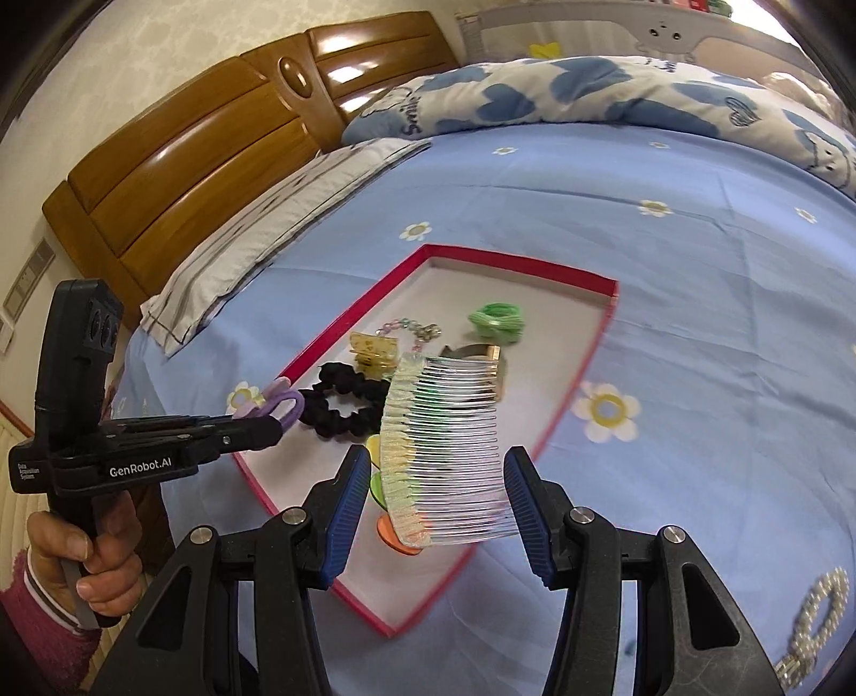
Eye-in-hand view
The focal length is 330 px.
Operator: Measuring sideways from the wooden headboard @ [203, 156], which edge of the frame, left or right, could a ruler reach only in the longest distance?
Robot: right
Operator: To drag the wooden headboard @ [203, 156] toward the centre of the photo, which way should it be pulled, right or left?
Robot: right
